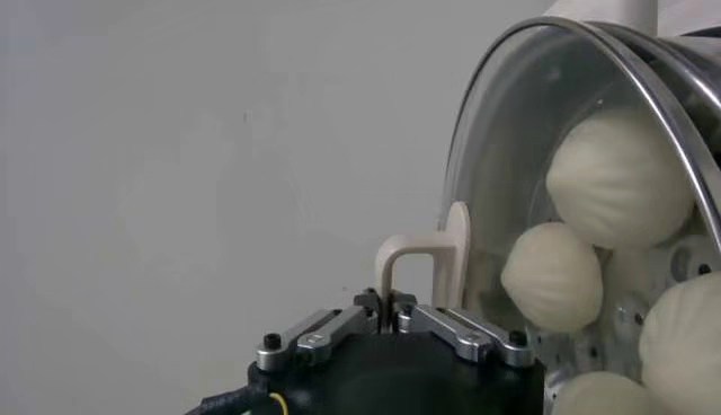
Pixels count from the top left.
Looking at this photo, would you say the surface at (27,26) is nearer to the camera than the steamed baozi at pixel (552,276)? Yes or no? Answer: no
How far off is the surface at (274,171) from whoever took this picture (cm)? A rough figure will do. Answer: 49 cm
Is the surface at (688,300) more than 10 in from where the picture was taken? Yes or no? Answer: no
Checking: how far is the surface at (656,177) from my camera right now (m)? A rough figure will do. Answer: 0.18 m
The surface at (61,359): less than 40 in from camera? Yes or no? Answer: yes
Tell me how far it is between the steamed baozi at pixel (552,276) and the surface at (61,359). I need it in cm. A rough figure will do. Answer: 64 cm
